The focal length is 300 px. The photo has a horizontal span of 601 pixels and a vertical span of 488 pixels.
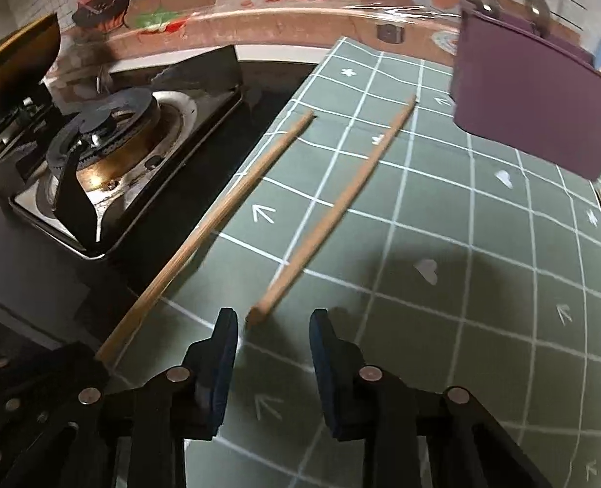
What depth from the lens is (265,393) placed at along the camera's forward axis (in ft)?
0.393

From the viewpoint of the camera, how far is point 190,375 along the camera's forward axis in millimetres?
75

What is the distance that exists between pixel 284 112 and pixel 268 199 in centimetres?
9.6

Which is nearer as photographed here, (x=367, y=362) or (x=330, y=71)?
(x=367, y=362)

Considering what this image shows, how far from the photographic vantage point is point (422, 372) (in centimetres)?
12.1

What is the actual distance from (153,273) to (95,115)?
179 millimetres

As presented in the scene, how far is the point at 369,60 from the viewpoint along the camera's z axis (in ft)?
0.929

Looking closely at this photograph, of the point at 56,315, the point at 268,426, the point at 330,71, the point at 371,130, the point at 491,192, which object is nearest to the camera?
the point at 268,426

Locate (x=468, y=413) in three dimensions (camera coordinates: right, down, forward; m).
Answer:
(0.046, 0.045, 0.061)

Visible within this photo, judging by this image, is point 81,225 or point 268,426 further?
point 81,225

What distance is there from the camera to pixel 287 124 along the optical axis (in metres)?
0.217

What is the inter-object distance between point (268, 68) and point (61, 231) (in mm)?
265

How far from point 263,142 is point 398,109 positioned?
0.126 m

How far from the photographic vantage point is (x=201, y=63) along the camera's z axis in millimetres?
213

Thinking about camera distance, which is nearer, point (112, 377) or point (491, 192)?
point (112, 377)

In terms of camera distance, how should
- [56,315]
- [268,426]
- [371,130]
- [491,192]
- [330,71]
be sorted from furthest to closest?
1. [330,71]
2. [371,130]
3. [491,192]
4. [56,315]
5. [268,426]

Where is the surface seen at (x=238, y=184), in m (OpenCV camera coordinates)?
(-0.039, -0.037, 0.183)

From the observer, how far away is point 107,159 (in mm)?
186

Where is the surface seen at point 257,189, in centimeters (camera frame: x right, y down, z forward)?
(-2.6, -3.4, 18.2)

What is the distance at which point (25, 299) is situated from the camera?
0.144 metres

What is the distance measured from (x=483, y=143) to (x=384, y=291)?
0.168m

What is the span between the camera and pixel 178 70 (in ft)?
0.686

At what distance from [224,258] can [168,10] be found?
461 mm
